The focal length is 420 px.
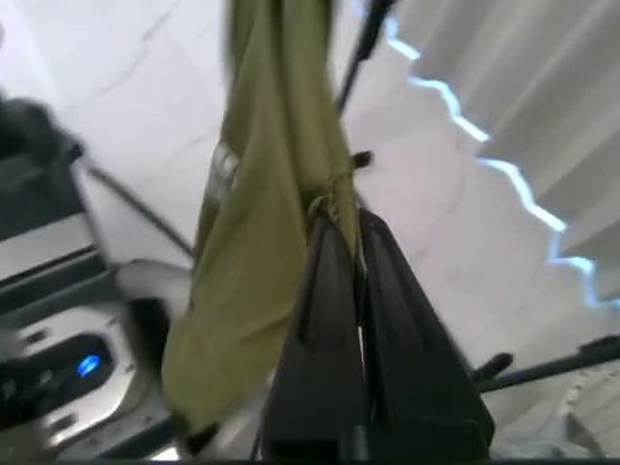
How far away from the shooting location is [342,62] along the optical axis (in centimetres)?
155.6

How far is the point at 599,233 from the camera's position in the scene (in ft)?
3.922

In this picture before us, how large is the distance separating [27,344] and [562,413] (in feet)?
2.368

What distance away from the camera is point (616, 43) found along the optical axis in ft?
3.380

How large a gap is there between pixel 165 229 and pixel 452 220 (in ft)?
2.836

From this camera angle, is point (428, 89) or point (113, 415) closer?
point (113, 415)

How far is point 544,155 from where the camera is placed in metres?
1.319

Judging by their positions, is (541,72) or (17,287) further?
(541,72)

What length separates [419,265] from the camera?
1.218m

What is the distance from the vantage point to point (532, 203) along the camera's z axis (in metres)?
1.395

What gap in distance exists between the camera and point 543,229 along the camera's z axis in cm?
137.6

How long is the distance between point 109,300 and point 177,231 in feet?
1.958

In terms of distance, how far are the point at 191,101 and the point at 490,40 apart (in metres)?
0.982

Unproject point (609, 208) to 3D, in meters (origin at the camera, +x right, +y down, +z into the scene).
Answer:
(0.860, -0.069, 1.179)

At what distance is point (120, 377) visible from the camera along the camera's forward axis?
46.5 centimetres

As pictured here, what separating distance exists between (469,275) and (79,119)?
1.235 metres

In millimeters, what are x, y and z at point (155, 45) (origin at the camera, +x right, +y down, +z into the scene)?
(-521, -630, 1402)

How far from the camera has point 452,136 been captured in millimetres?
1498

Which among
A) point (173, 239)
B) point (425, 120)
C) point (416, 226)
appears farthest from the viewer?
point (425, 120)

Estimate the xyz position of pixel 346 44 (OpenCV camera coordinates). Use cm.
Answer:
(14.2, -72.7, 160.7)

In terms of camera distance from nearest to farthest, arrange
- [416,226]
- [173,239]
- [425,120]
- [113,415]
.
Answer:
1. [113,415]
2. [173,239]
3. [416,226]
4. [425,120]

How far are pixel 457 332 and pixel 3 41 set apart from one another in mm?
1609

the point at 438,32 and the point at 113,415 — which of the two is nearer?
the point at 113,415
